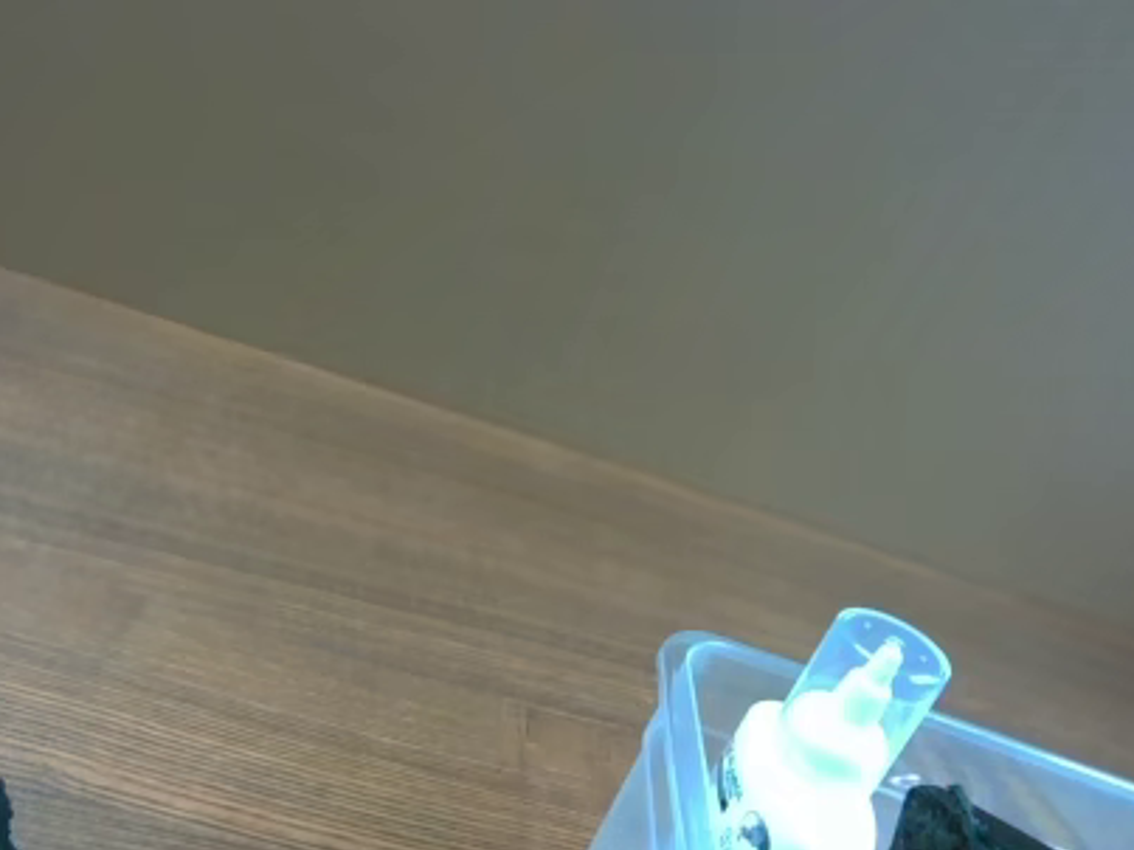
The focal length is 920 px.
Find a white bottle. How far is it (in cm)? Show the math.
Location: (814, 744)
Endpoints: (730, 751), (872, 812)
Apparent span = √((872 - 730)² + (812 - 751)²) = 155 px
True span ≈ 3.8 cm
Depth = focal length · true span / apparent span = 920 · 3.8 / 155 = 22.6 cm
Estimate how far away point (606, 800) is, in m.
0.356
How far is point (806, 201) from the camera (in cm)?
52.8
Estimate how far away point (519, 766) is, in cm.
35.5
